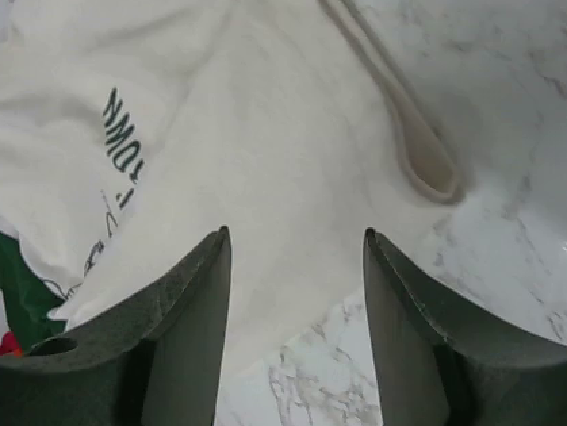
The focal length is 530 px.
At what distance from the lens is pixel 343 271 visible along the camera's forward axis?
0.737 feet

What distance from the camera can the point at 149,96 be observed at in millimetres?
314

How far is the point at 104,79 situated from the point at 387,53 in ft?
0.769

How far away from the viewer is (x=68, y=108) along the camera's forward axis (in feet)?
1.336

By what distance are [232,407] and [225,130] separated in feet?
0.543

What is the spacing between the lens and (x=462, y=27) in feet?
0.523

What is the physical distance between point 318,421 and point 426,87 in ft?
0.557

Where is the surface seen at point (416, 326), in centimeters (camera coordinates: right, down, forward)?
(2.1, 1.8, 8.4)

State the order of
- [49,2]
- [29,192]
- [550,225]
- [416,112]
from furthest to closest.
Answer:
[29,192] > [49,2] > [416,112] > [550,225]

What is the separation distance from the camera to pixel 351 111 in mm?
200

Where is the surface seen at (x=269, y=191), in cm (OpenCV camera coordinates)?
(-0.6, -1.0, 24.9)

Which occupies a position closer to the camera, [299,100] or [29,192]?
[299,100]

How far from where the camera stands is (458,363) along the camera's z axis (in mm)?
64

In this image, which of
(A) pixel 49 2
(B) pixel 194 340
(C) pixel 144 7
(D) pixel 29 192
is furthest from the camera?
(D) pixel 29 192

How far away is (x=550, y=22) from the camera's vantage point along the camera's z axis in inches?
5.51

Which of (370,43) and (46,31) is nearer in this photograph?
(370,43)

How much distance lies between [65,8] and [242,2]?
211 mm

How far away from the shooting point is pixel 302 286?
0.810 feet

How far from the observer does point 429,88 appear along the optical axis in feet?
0.569

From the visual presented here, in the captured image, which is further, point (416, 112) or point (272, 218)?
point (272, 218)

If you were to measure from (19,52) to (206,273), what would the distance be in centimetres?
39.9

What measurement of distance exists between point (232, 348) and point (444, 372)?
24.9cm

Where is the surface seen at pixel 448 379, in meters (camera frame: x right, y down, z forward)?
(0.020, 0.020, 0.065)
